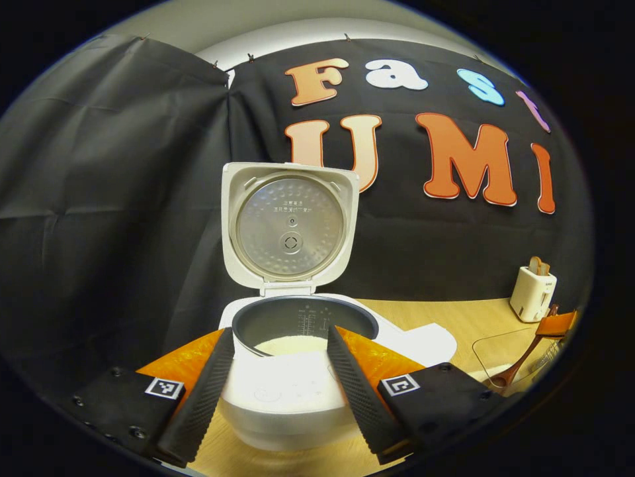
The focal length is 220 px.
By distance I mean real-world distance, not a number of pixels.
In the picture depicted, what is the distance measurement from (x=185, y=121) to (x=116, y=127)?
32.3 cm

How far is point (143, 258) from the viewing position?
477mm

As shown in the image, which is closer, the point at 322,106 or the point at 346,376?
the point at 346,376

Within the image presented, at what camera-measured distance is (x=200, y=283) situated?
0.661 meters

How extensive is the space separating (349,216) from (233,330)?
28.8 centimetres

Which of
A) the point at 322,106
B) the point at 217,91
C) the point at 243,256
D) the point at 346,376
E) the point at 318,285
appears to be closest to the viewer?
the point at 346,376

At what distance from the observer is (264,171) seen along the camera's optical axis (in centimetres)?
32.1

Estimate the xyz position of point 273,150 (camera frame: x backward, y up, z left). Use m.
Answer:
(-0.797, 0.419, 0.168)

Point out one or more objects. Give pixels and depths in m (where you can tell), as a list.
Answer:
- clear rice container [498,344]
- spoon [518,363]
- white rice cooker [290,397]: 0.087 m

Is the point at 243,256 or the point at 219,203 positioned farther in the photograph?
the point at 219,203

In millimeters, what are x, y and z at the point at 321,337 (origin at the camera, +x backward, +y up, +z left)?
(-377, -220, -17)

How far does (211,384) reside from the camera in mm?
70

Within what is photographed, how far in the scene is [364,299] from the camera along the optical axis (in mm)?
730

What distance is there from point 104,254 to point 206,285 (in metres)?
0.399

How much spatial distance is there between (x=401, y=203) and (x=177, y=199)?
740mm

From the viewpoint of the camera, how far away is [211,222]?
72.6cm

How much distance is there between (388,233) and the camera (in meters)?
0.658

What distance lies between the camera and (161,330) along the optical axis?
19.76 inches
